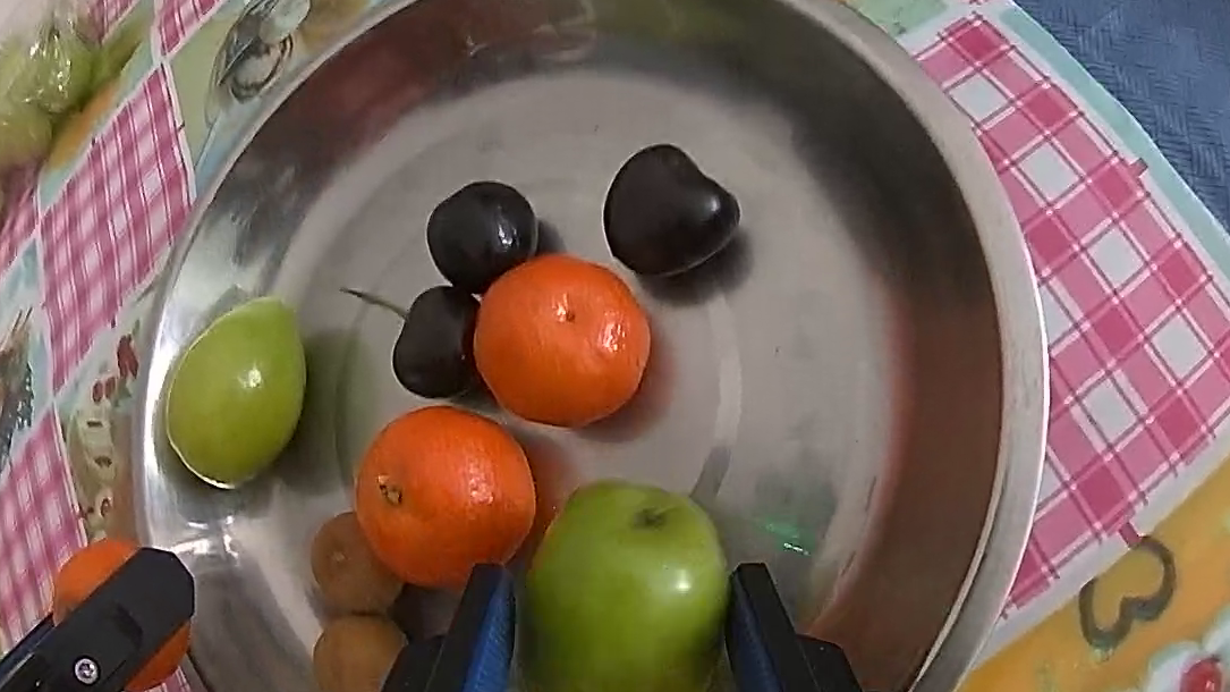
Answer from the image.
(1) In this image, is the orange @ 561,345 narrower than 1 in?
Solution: No.
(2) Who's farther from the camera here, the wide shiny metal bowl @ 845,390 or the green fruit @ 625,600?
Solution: The wide shiny metal bowl sits farther back.
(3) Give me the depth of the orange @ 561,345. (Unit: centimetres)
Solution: Somewhere near 13.8 cm.
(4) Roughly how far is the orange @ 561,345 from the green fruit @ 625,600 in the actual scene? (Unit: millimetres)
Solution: My estimate is 56 mm.
